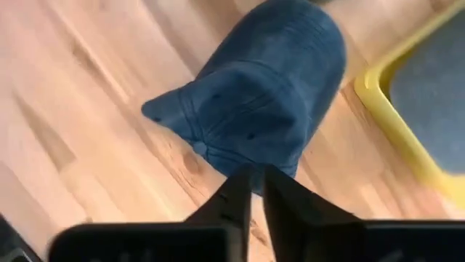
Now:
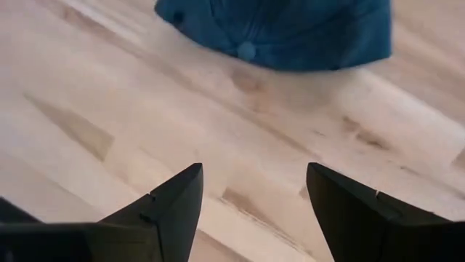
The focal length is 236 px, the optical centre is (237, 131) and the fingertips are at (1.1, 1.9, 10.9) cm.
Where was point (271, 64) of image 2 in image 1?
[212, 163]
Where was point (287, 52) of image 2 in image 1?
[225, 160]
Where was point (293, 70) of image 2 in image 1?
[225, 174]
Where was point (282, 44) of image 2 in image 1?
[225, 153]
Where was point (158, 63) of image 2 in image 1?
[135, 122]
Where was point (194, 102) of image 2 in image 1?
[150, 161]
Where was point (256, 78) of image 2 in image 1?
[200, 165]
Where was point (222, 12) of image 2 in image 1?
[193, 115]
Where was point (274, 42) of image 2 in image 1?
[220, 149]
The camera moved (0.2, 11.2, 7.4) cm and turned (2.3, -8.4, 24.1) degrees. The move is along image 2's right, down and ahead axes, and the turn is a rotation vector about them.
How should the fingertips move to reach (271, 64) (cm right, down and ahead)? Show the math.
Match in image 1: (212, 163)
Lens distortion: small
With the camera's turn undone = (212, 163) rotated by (-2.3, 8.4, -24.1) degrees = (263, 173)
Disparity in y = 173 - 64 = 109 px
Pixels from centre = 173 - 131 = 42 px
Depth = (focal length * move down - pixels from centre * move ahead) / disparity = (236 * 11.2 - 42 * 7.4) / 109 = (2643.2 - 310.8) / 109 = 2332.4 / 109 = 21.4 cm
Right of the camera = (x - centre x) * depth / focal length = (271 - 237) * 21.4 / 236 = 3.1 cm
Down from the camera = (y - centre y) * depth / focal length = (64 - 131) * 21.4 / 236 = -6.1 cm
Offset = (right, down, depth) - fingertips = (3.1, -6.1, 21.4) - (1.1, 1.9, 10.9) = (2.0, -8.0, 10.5) cm
Between the fingers? no
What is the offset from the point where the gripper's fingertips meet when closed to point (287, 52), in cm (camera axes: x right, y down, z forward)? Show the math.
Match in image 1: (225, 160)
Lens distortion: small
With the camera's turn undone = (225, 160) rotated by (-2.3, 8.4, -24.1) degrees = (274, 165)
Disparity in y = 165 - 52 = 113 px
Pixels from centre = 165 - 131 = 34 px
Depth = (focal length * move down - pixels from centre * move ahead) / disparity = (236 * 11.2 - 34 * 7.4) / 113 = (2643.2 - 251.6) / 113 = 2391.6 / 113 = 21.2 cm
Right of the camera = (x - centre x) * depth / focal length = (287 - 237) * 21.2 / 236 = 4.5 cm
Down from the camera = (y - centre y) * depth / focal length = (52 - 131) * 21.2 / 236 = -7.1 cm
Offset = (right, down, depth) - fingertips = (4.5, -7.1, 21.2) - (1.1, 1.9, 10.9) = (3.4, -9.0, 10.3) cm
Between the fingers? no
